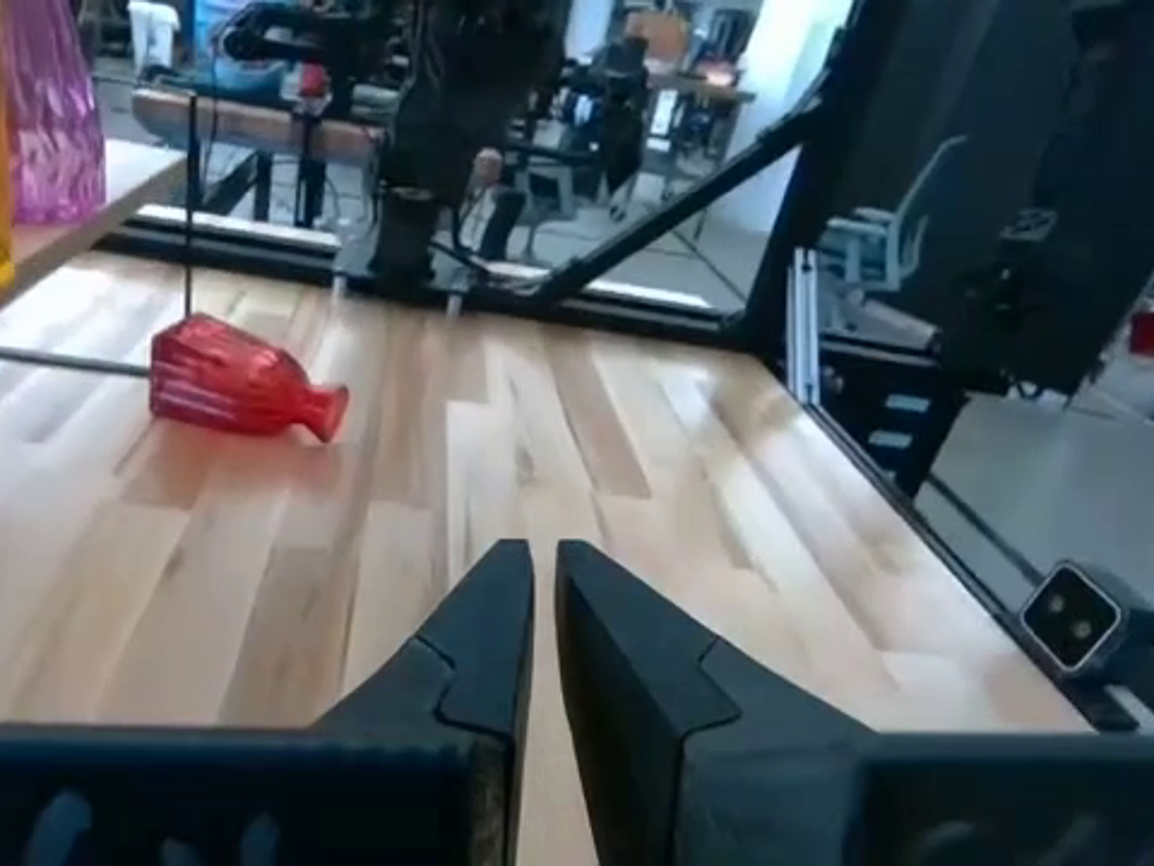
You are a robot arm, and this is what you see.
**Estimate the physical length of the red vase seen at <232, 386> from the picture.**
About 116 millimeters.

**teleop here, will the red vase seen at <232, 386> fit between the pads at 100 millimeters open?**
Yes.

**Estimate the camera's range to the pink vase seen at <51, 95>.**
About 288 millimeters.

